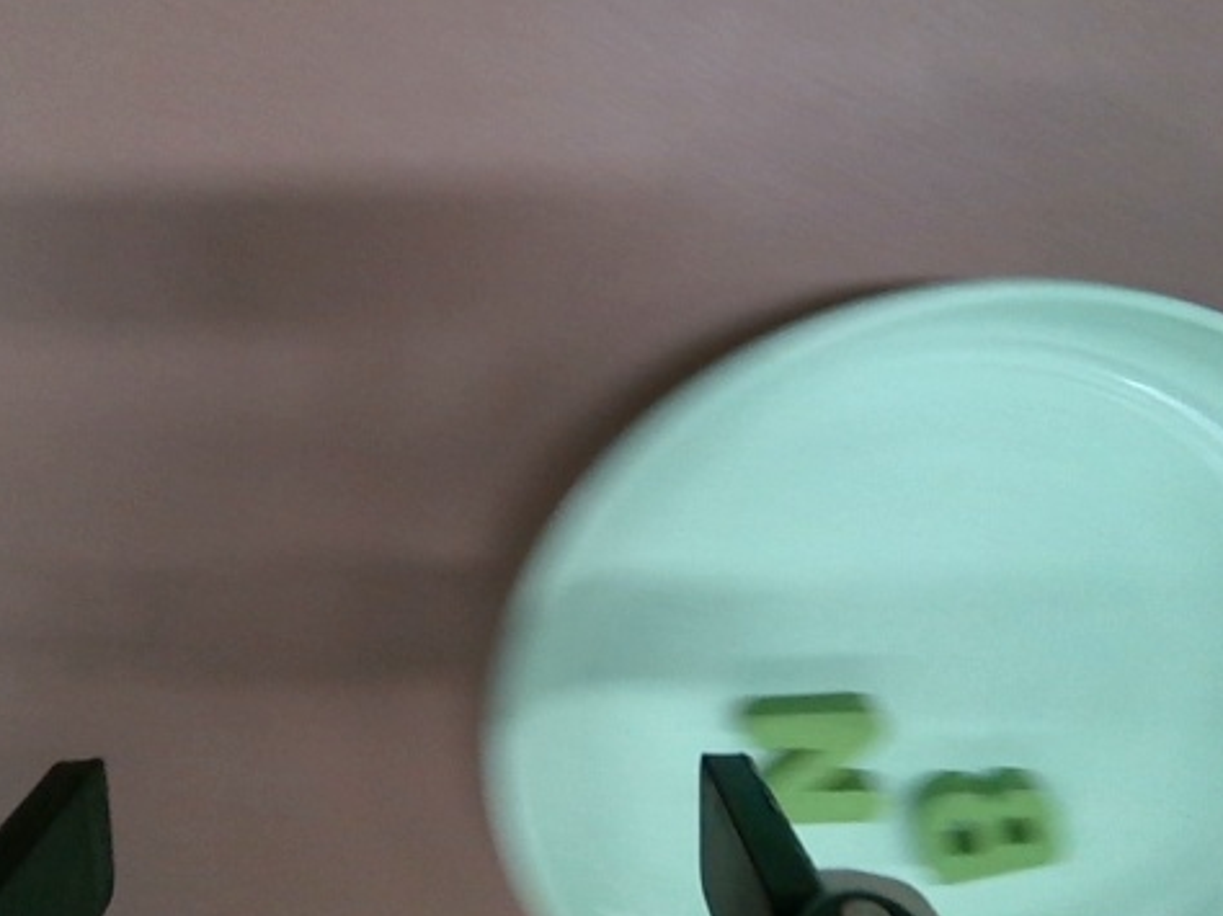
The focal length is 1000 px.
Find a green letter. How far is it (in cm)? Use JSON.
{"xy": [816, 734], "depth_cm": 22.3}
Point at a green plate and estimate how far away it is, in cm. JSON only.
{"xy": [943, 553], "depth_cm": 21.8}
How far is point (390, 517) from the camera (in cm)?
22.7
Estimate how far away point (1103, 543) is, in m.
0.214
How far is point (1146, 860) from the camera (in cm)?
23.0
